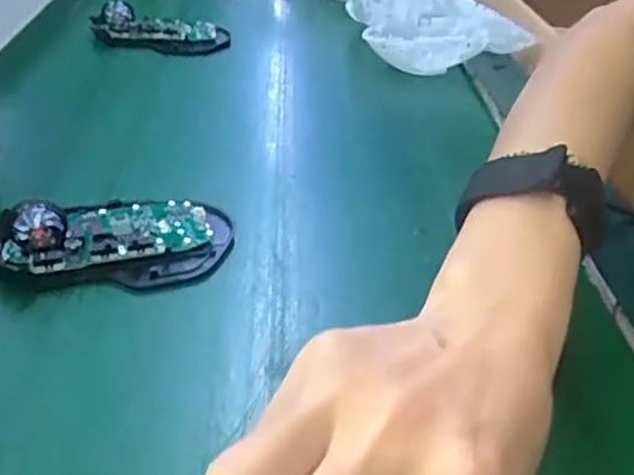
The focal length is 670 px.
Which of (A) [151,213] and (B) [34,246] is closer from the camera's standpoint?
(B) [34,246]

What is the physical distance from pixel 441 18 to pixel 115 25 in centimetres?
30.9

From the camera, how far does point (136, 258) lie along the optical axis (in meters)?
0.345

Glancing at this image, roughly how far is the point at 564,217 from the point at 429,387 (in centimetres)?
10.8

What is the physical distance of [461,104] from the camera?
595 millimetres

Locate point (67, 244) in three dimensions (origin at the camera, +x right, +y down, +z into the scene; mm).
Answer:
(-119, 3, 335)

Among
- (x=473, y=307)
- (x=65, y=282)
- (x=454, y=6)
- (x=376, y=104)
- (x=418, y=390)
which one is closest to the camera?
(x=418, y=390)

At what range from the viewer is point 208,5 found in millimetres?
790

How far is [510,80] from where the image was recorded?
0.641 m

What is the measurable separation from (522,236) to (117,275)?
0.199 meters

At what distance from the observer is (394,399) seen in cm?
16.8

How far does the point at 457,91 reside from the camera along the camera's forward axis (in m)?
0.617

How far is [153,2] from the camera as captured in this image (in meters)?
0.786

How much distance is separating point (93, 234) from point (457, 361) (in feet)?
0.732

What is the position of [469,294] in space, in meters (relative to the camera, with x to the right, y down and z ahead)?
(0.052, 0.019, 0.226)

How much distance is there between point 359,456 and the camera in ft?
0.510

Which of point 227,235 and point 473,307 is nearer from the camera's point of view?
point 473,307

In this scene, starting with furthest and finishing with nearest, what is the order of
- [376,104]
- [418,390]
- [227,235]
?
1. [376,104]
2. [227,235]
3. [418,390]

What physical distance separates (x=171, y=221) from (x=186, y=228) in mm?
10

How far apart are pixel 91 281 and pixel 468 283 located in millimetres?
192

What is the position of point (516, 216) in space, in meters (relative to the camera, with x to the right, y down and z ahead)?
(0.076, -0.008, 0.251)

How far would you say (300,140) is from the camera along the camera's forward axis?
0.490 m

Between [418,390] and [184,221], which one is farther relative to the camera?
[184,221]
